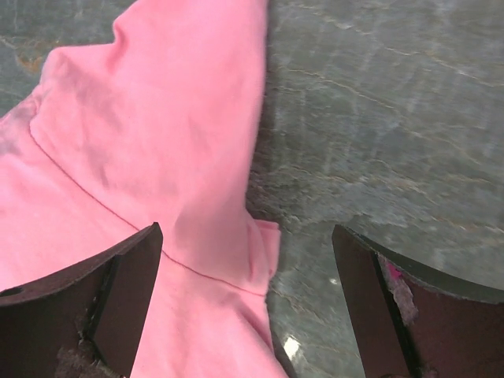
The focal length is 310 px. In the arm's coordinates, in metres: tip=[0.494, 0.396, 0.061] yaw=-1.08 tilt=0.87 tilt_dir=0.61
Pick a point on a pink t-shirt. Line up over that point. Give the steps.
Pink t-shirt: pixel (157, 142)
Where the gripper would land: (253, 226)
Gap right in the picture: about -0.059 m
Gap up in the picture: about 0.051 m
Picture right, in the arm's axes = (cos(yaw), sin(yaw)) = (cos(-1.08), sin(-1.08)) = (0.471, -0.882)
Picture up, in the arm's axes = (-sin(yaw), cos(yaw)) = (0.882, 0.471)
Move = gap right * picture right + gap up * picture up = -0.059 * (0.471, -0.882) + 0.051 * (0.882, 0.471) = (0.017, 0.076) m
New position = tip + move = (0.494, 0.396) + (0.017, 0.076) = (0.511, 0.472) m
Length of the move = sqrt(0.017^2 + 0.076^2) = 0.078 m
Lined up to begin with (within 0.02 m)? 0.078 >= 0.02, so no
